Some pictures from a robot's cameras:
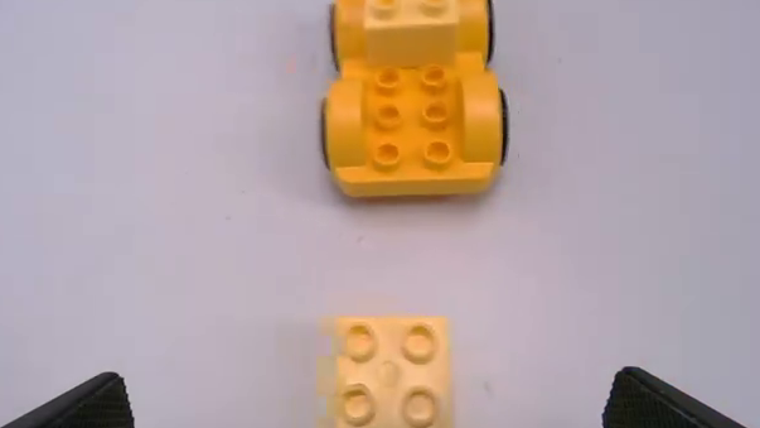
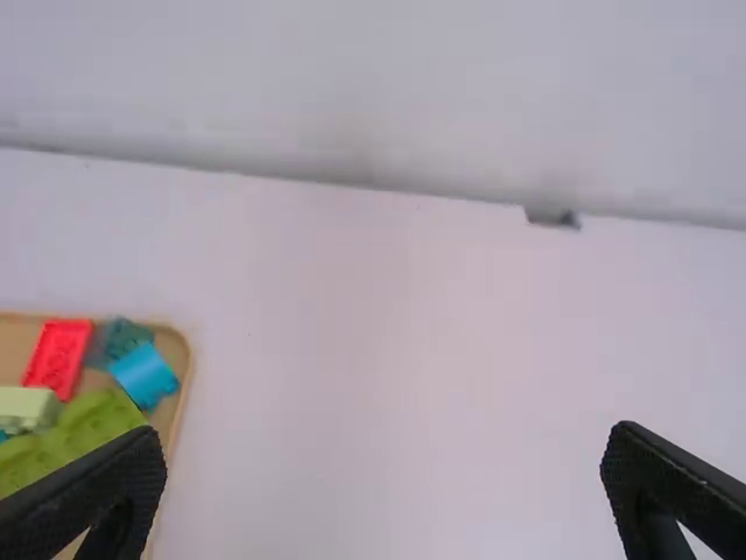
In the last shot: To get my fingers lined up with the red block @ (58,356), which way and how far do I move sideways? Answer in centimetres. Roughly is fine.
23 left
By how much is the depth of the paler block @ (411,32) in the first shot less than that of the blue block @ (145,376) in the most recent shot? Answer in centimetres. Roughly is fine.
15
